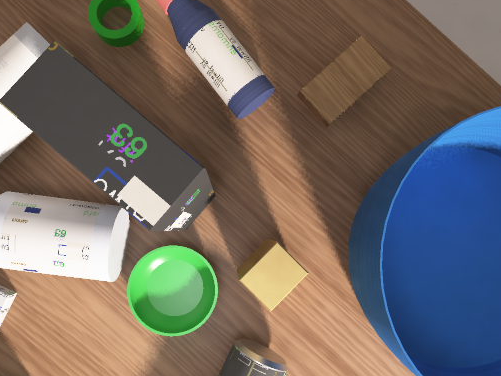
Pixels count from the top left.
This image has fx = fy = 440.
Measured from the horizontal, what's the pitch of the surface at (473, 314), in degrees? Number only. 0
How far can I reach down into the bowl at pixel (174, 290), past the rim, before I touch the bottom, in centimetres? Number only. 1.8
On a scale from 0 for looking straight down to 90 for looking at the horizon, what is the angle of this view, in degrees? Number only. 6
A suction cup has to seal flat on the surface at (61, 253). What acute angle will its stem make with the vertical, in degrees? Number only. 20
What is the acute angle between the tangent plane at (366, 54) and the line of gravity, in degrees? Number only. 90
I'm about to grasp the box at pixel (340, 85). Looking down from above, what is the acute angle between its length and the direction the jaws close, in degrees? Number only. 39
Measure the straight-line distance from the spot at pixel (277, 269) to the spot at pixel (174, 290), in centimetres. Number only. 12.1
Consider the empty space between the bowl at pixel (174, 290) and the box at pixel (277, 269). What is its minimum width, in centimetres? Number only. 1.9
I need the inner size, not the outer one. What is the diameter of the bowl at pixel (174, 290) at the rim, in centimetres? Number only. 7.5
